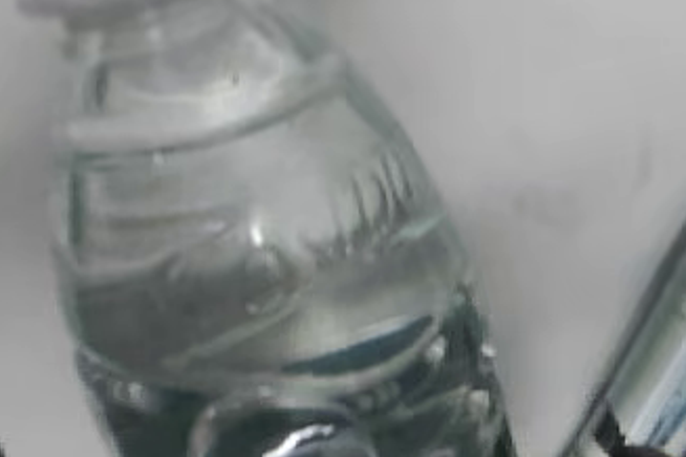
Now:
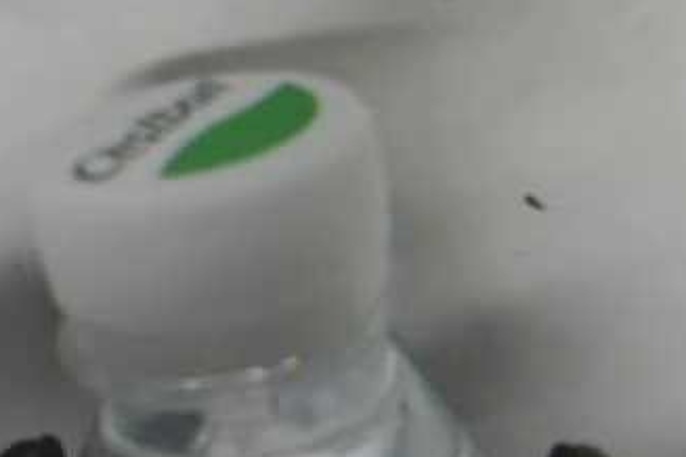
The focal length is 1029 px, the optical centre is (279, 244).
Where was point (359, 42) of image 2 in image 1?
out of view
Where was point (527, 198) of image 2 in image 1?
out of view
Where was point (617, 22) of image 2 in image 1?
out of view
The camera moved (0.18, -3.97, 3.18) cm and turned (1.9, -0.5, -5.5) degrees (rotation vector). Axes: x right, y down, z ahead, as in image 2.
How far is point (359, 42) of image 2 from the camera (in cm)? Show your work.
Match in image 1: out of view, so can't triangulate
Depth by eye ≈ 11.2 cm
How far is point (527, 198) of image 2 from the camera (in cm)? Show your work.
Match in image 1: out of view, so can't triangulate
Depth by eye ≈ 12.0 cm
